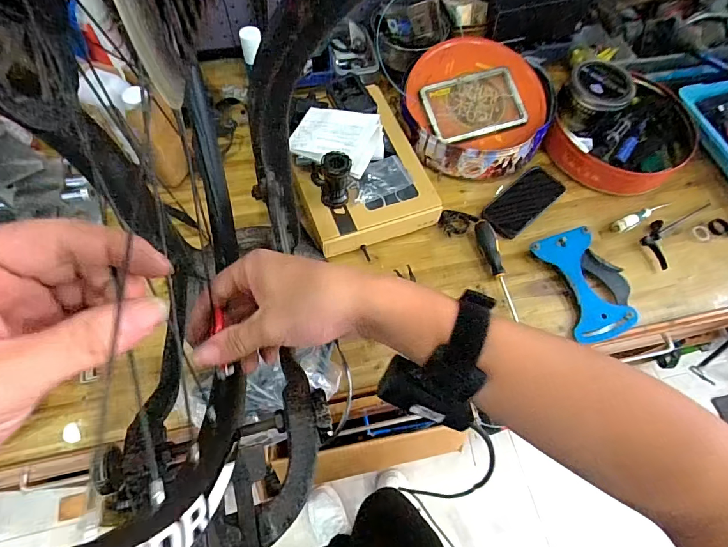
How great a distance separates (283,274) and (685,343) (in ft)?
4.892

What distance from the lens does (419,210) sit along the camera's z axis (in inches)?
28.14

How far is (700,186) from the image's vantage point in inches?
32.18

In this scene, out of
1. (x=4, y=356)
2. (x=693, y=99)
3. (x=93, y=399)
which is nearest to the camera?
(x=4, y=356)

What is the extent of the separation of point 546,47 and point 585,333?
0.648 meters

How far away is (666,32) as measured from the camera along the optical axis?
939mm

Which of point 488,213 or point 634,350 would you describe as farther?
point 634,350

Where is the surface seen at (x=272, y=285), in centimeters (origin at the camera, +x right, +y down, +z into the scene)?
(-6.1, 0.8, 27.2)

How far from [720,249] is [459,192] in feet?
1.630

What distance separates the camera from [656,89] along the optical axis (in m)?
0.861

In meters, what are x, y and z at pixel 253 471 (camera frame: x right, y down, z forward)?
(-0.069, 0.123, 0.254)

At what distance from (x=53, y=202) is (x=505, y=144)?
804 mm

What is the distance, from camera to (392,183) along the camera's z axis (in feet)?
2.370

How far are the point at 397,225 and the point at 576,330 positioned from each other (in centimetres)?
34.8

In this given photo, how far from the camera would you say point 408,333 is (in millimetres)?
256

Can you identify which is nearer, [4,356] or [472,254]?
[4,356]

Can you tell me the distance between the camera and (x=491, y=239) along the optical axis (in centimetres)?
71.7

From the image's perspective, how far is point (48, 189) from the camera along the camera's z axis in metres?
0.647

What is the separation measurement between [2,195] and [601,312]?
957mm

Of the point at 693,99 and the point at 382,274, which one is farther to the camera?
the point at 693,99

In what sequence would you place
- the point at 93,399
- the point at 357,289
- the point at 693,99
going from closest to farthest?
the point at 357,289
the point at 93,399
the point at 693,99

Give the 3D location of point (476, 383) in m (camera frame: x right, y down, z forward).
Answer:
(0.070, 0.069, 0.255)

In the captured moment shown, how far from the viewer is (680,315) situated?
0.718 m
